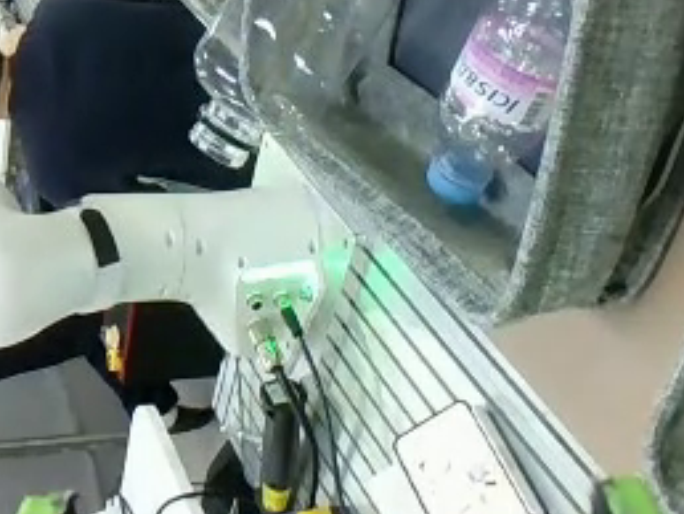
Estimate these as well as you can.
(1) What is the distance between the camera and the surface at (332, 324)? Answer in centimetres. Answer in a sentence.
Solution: From the viewpoint of this photo, the surface at (332, 324) is 97.3 centimetres away.
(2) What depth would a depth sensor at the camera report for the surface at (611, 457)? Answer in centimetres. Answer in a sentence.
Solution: The image puts the surface at (611, 457) at a depth of 45.9 centimetres.
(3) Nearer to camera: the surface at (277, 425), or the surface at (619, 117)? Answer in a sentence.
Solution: Of the surface at (619, 117) and the surface at (277, 425), the one nearer the lens is the surface at (619, 117).
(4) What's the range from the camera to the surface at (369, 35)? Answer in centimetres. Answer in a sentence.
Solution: The surface at (369, 35) has a depth from the camera of 60.0 centimetres.
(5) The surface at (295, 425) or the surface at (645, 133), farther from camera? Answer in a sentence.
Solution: Comparing the surface at (645, 133) and the surface at (295, 425), the more distant object is the surface at (295, 425).
